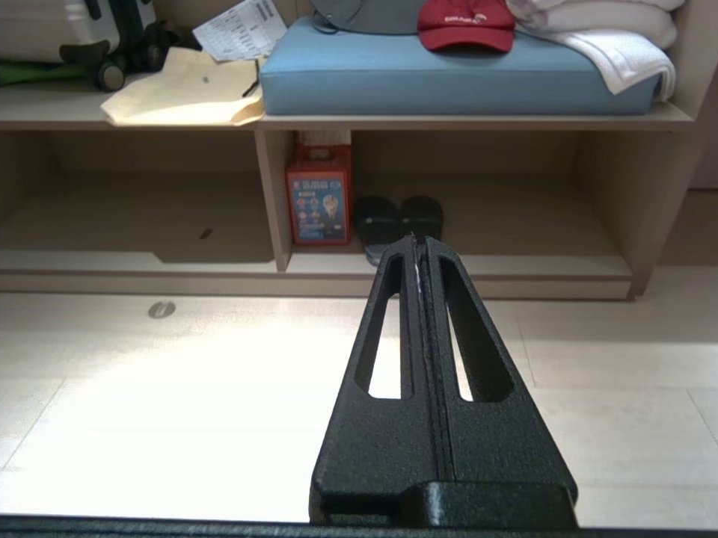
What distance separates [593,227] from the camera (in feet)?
3.975

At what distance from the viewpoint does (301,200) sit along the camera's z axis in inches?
44.15

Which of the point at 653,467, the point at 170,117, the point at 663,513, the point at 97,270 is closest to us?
the point at 663,513

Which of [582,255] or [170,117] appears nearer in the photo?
[170,117]

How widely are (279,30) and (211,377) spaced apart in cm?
86.7

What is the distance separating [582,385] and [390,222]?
22.23 inches

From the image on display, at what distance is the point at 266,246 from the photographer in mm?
1196

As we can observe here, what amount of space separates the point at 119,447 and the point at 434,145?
3.581 ft

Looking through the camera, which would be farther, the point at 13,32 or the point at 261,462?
the point at 13,32

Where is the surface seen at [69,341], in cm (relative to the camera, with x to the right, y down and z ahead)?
(-62.4, 15.6, 106.4)

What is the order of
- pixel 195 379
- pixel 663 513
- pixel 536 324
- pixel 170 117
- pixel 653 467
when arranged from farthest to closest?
pixel 536 324, pixel 195 379, pixel 170 117, pixel 653 467, pixel 663 513

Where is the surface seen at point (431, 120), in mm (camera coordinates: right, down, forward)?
(133, -272, 884)

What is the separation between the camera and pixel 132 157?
150.6 centimetres

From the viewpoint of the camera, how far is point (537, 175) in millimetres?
1425

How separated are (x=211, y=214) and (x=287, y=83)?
1.795 ft

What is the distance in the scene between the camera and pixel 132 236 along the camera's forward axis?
125.3cm

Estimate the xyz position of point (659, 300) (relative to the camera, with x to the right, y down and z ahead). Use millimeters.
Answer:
(706, 72, 1106)

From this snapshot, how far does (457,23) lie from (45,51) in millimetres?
820

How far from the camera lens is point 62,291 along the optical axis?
3.910ft

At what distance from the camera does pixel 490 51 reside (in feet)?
2.892

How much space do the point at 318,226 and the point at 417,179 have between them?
41.7 cm

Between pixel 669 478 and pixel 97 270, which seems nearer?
pixel 669 478

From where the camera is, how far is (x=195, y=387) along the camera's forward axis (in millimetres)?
955
